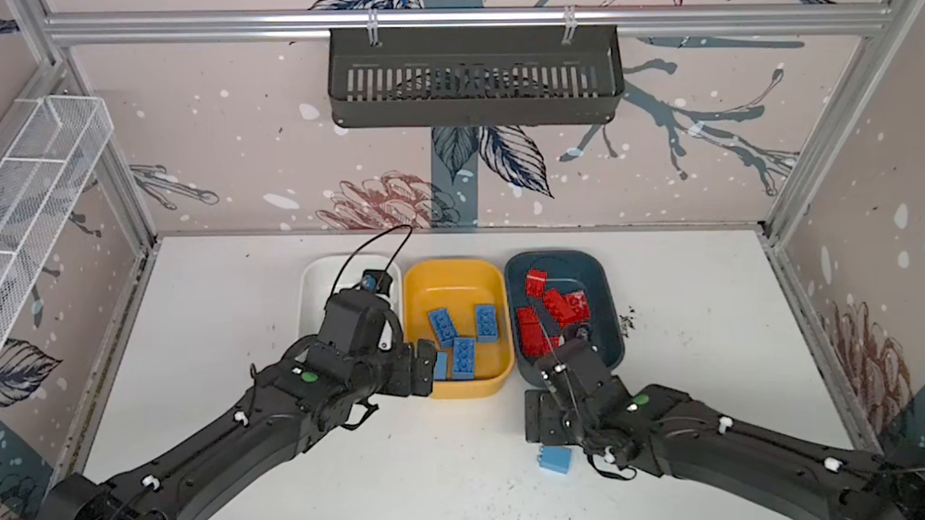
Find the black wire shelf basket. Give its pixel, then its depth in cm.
(424, 78), 108.1 cm
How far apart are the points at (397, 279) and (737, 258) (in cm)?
62.1
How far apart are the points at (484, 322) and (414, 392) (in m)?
0.308
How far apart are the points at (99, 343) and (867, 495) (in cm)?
110.2
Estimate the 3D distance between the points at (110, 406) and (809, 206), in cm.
122.5
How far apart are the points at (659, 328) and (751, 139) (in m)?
0.364
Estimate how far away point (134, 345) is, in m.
1.088
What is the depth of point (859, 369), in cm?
104.3
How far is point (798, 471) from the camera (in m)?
0.509
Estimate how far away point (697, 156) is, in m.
1.163
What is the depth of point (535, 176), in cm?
120.2
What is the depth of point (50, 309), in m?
0.988
